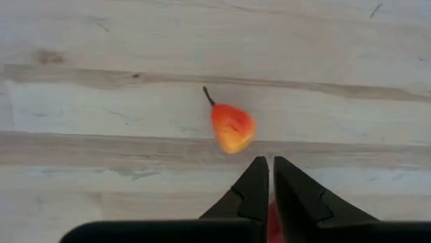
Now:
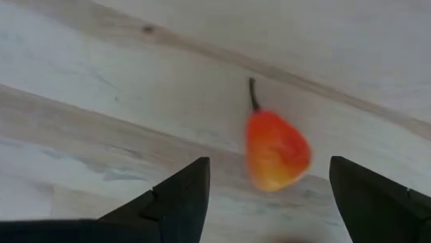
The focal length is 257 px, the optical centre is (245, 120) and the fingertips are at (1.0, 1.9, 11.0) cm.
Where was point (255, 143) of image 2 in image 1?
[217, 125]
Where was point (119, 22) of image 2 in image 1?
[118, 76]
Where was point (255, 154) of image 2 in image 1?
[218, 131]
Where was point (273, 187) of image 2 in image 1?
[234, 147]
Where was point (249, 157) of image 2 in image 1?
[216, 134]
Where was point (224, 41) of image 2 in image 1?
[184, 69]
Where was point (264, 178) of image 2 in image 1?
[227, 144]
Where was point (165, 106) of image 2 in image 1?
[158, 119]
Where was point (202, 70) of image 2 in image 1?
[175, 90]
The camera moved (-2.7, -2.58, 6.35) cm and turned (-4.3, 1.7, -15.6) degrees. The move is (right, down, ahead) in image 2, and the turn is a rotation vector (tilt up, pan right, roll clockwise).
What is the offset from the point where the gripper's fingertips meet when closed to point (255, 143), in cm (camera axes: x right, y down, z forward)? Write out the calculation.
In image 1: (217, 125)
Lens distortion: small
With the camera's turn undone = (217, 125) rotated by (4.3, -1.7, 15.6) degrees = (212, 97)
Disparity in y = 97 - 143 = -46 px
Pixels from centre = 97 - 120 = -23 px
Depth = (focal length * move down - pixels from centre * move ahead) / disparity = (257 * (-2.58) - (-23) * 6.35) / (-46) = (-663.06 - (-146.05)) / (-46) = -517.01 / (-46) = 11.2 cm
Right of the camera = (x - centre x) * depth / focal length = (255 - 245) * 11.2 / 257 = 0.4 cm
Down from the camera = (y - centre y) * depth / focal length = (143 - 120) * 11.2 / 257 = 1.0 cm
From the fingertips = (right, down, depth) - fingertips = (0.4, 1.0, 11.2) - (1.0, 1.9, 11.0) = (-0.6, -0.9, 0.2) cm
Between the fingers? maybe
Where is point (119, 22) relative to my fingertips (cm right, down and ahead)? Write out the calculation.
In image 1: (118, 76)
Lens distortion: small
With the camera's turn undone = (118, 76) rotated by (4.3, -1.7, 15.6) degrees = (126, 20)
Disparity in x = 126 - 119 = 7 px, too small to triangulate
Depth by eye: about 10.7 cm
Right of the camera = (x - centre x) * depth / focal length = (119 - 245) * 10.7 / 257 = -5.2 cm
Down from the camera = (y - centre y) * depth / focal length = (22 - 120) * 10.7 / 257 = -4.1 cm
From the fingertips = (right, down, depth) - fingertips = (-5.2, -4.1, 10.7) - (1.0, 1.9, 11.0) = (-6.2, -6.0, -0.3) cm
Between the fingers? no
